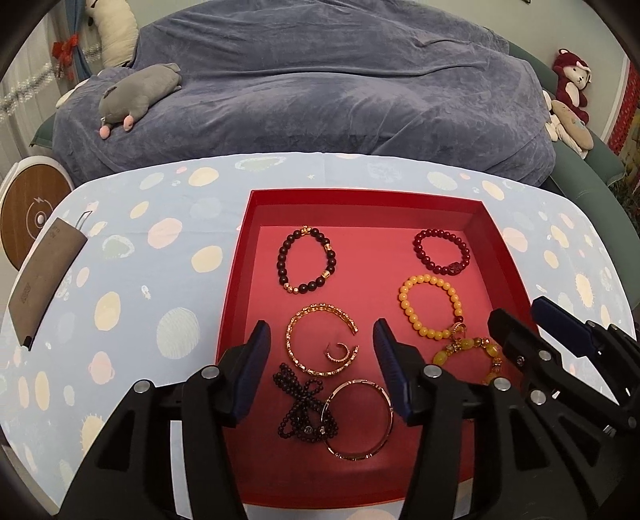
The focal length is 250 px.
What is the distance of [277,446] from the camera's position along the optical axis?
0.14 metres

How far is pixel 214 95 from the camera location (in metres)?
0.70

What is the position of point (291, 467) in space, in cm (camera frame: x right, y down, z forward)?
(-2.0, 14.6, 12.7)

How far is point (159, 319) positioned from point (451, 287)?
27.7cm

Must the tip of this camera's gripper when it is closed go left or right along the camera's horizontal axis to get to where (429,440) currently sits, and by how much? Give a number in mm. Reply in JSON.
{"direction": "right", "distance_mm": 28}

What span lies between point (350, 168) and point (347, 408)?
28.9cm

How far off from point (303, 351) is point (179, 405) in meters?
0.12

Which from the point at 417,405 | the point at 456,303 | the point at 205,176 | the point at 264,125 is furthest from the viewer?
the point at 264,125

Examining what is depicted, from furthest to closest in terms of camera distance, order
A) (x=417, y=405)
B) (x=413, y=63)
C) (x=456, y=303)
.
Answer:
(x=413, y=63) → (x=456, y=303) → (x=417, y=405)

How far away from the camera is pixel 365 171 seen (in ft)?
1.05

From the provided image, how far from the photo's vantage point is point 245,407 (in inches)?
2.80

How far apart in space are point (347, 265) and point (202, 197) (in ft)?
0.67

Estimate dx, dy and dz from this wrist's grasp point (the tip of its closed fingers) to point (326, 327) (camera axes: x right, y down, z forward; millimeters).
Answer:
(5, 20, 62)

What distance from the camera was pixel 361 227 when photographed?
0.835ft

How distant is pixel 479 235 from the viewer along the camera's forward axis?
0.23 m

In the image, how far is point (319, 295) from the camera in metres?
0.21

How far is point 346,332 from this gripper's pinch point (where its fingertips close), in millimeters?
68

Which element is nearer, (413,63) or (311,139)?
(311,139)

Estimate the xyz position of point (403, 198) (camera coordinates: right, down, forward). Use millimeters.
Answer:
(81, -59, 224)

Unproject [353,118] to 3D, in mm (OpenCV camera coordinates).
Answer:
(101, -428, 652)

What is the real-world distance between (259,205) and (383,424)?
0.22 m

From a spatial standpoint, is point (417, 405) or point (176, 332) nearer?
point (417, 405)

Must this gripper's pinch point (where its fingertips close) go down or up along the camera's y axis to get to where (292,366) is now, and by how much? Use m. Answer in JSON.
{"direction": "down", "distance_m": 0.045}

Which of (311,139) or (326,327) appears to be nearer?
(326,327)

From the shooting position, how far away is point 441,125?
0.66 meters

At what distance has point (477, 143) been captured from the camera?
67.5 centimetres

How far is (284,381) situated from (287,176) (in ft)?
0.81
